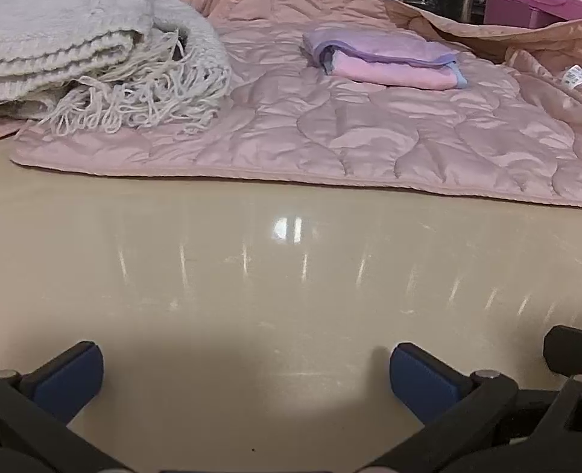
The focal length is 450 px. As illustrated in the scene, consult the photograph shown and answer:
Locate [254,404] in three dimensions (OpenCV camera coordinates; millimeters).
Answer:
(-12, 57, 146)

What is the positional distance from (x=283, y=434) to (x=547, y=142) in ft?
1.09

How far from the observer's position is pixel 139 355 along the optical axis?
0.16 m

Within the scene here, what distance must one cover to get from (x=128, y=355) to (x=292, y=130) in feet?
0.63

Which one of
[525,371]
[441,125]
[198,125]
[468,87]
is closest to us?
[525,371]

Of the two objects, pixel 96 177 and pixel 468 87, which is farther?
pixel 468 87

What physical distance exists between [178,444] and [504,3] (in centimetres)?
79.3

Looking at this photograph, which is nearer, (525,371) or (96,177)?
(525,371)

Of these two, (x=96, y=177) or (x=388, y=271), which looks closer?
(x=388, y=271)

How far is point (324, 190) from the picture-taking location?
0.26 meters

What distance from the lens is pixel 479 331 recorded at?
0.586ft

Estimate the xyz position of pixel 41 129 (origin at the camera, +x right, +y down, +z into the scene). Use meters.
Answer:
(-0.177, -0.078, 0.282)

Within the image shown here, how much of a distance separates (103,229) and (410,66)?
1.082 feet

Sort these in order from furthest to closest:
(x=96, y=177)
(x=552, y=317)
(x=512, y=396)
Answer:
1. (x=96, y=177)
2. (x=552, y=317)
3. (x=512, y=396)

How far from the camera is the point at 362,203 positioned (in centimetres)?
24.9

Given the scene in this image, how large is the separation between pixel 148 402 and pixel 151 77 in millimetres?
236

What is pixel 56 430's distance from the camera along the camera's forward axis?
2.61 inches

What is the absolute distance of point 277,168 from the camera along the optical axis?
0.26 m

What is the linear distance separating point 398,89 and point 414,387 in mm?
332

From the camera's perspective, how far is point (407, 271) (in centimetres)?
20.7

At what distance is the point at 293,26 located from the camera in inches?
23.62

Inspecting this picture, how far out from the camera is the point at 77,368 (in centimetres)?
11.5

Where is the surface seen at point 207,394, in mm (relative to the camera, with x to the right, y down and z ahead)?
(-28, 54, 148)
